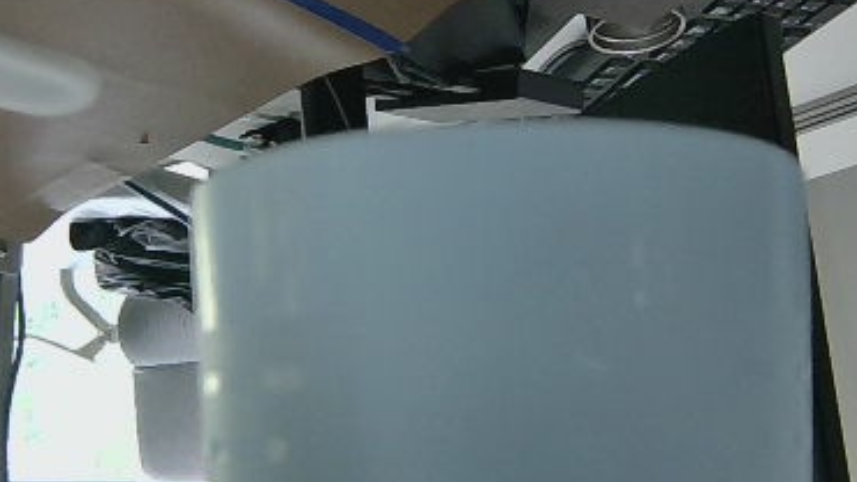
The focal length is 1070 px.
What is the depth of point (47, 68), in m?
0.185
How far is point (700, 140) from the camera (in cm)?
12.4
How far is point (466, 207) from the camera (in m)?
0.117
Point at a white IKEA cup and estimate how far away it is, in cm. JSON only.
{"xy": [508, 351], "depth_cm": 11.5}
